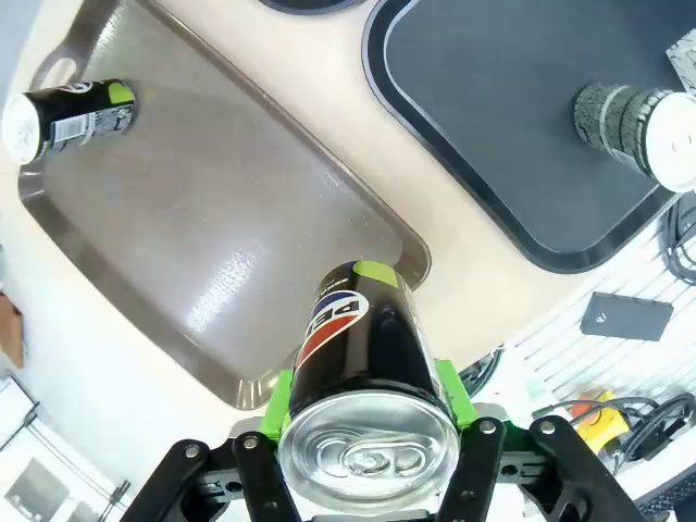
[request] Tell me whether pixel (269, 463) is closer to the camera than pixel (148, 41).
1. No
2. Yes
[reply] 2
[request] Tell me if pixel (19, 195) is nearer to the camera than 20 cm.
1. No
2. Yes
[reply] 1
[request] What's the camera's distance to pixel (364, 324)?
1. 6 cm
2. 22 cm
3. 9 cm
4. 14 cm
[reply] 4
[request] Tell me if pixel (439, 108) is nearer to the camera than 40 cm.
1. No
2. Yes
[reply] 2
[request] how far is pixel (148, 41) from pixel (269, 463) in real life
1. 55 cm
2. 20 cm
3. 91 cm
4. 34 cm
[reply] 4
[request] Tell me how far into the scene pixel (436, 16) sits, measured from the camera.
1. 15 cm
2. 23 cm
3. 37 cm
4. 59 cm
[reply] 2
[request] Can you tell how far pixel (589, 106) is from the camera?
1. 44 cm
2. 21 cm
3. 92 cm
[reply] 2
[request] Any idea how far pixel (436, 16) is from pixel (364, 324)?
1. 98 cm
2. 47 cm
3. 22 cm
4. 204 cm
[reply] 3
